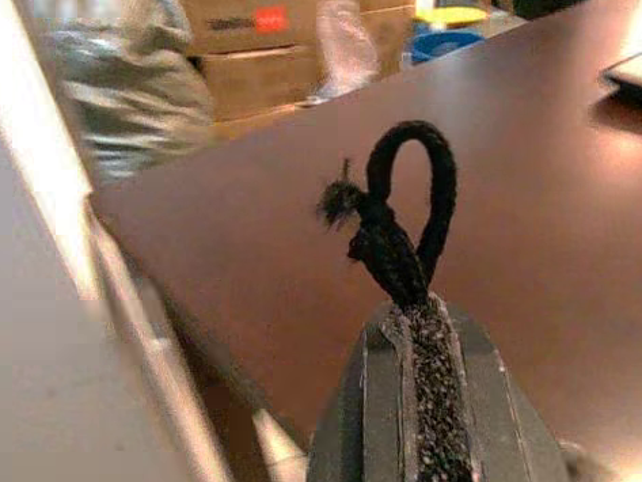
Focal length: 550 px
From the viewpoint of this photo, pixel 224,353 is 0.214 m away.
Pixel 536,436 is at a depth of 0.074 m.
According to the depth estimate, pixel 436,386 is 0.079 m from the camera.
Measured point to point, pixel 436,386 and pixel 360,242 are 0.025 m apart.
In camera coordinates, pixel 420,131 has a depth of 0.094 m.
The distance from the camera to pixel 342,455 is 0.070 m.
